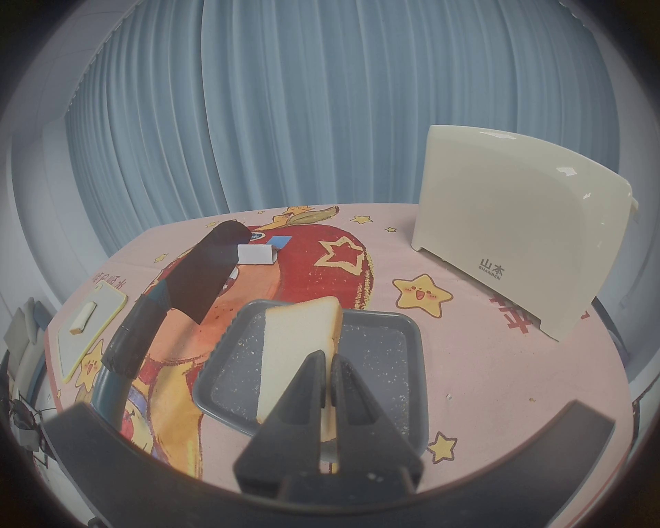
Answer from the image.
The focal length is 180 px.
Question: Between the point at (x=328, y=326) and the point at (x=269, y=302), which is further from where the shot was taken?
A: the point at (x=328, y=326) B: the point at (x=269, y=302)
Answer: B

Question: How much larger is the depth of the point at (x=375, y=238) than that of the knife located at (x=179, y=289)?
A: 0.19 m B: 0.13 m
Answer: B

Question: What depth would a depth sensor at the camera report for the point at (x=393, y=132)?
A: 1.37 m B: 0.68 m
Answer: B

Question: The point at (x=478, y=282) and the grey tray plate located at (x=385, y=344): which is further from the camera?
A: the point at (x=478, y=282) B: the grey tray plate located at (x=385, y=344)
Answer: A

